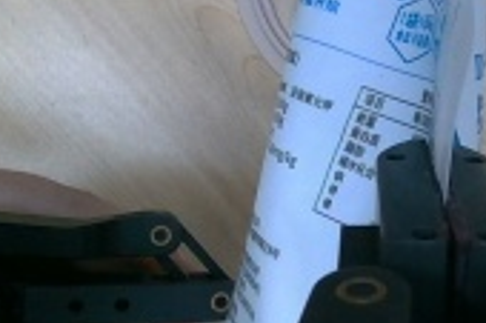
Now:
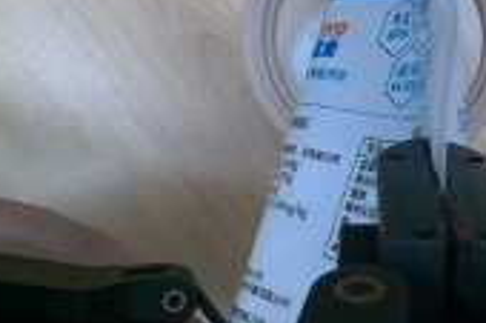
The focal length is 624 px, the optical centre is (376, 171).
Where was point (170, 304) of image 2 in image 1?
moved
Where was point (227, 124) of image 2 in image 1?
[231, 96]
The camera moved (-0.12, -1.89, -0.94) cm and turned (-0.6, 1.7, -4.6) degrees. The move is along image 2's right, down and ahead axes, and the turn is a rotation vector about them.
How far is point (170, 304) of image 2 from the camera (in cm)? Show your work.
Same point in image 1: it moved, so can't triangulate
Depth ≈ 12.9 cm
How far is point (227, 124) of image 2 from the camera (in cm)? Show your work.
Same point in image 1: (231, 96)
Lens distortion: small
Corrected for the turn = (231, 96) rotated by (0.6, -1.7, 4.6) degrees = (218, 77)
Disparity in y = 77 − 124 = -47 px
Pixels from centre = 77 − 171 = -94 px
Depth = (focal length × move down − pixels from centre × move ahead) ÷ disparity = (624 × (-1.89) − (-94) × (-0.94)) ÷ (-47) = (-1179.36 − 88.36) ÷ (-47) = -1267.72 ÷ (-47) = 27.0 cm
